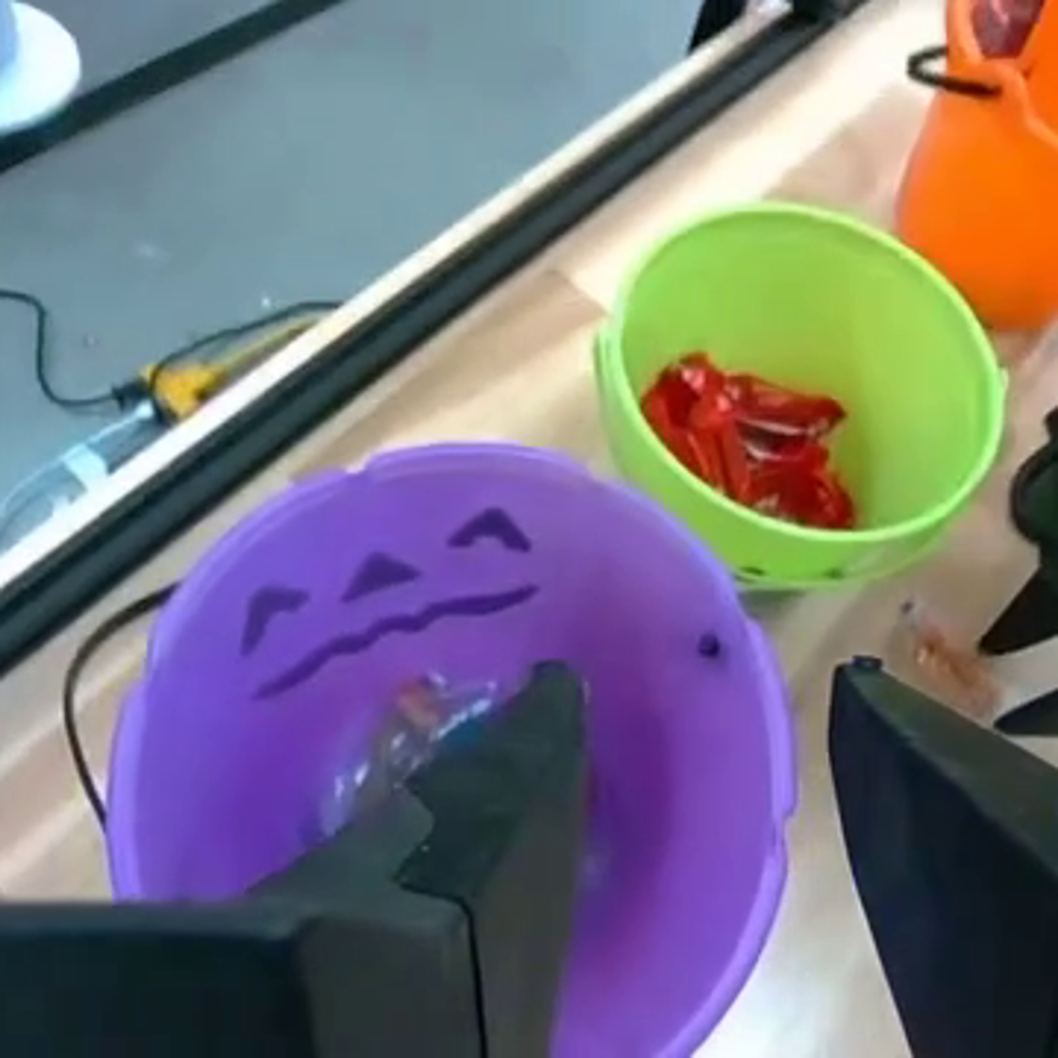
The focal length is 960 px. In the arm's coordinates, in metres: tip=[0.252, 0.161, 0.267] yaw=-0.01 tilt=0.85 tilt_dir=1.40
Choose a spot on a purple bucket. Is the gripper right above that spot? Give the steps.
Purple bucket: pixel (504, 562)
Where the gripper would land: (523, 934)
Gap right in the picture ≈ -0.018 m
Gap up in the picture ≈ 0.113 m
Picture right, in the arm's axes = (cos(yaw), sin(yaw)) = (cos(-0.01), sin(-0.01)) = (1.000, -0.010)
Picture up, in the arm's axes = (-sin(yaw), cos(yaw)) = (0.010, 1.000)
Move = gap right × picture right + gap up × picture up = -0.018 × (1.000, -0.010) + 0.113 × (0.010, 1.000) = (-0.017, 0.113) m
Target = tip + move = (0.252, 0.161) + (-0.017, 0.113) = (0.235, 0.274) m
Distance to move = √((-0.017)² + 0.113²) = 0.114 m
Lined up (within 0.02 m)? 0.114 ≥ 0.02, so no
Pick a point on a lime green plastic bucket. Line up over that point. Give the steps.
Lime green plastic bucket: pixel (783, 289)
Where the gripper would land: (523, 934)
Gap right in the picture ≈ 0.092 m
Gap up in the picture ≈ 0.245 m
Picture right, in the arm's axes = (cos(yaw), sin(yaw)) = (cos(-0.01), sin(-0.01)) = (1.000, -0.010)
Picture up, in the arm's axes = (-sin(yaw), cos(yaw)) = (0.010, 1.000)
Move = gap right × picture right + gap up × picture up = 0.092 × (1.000, -0.010) + 0.245 × (0.010, 1.000) = (0.094, 0.244) m
Target = tip + move = (0.252, 0.161) + (0.094, 0.244) = (0.346, 0.405) m
Distance to move = √(0.094² + 0.244²) = 0.261 m
Lined up already (within 0.02 m)? 0.261 ≥ 0.02, so no
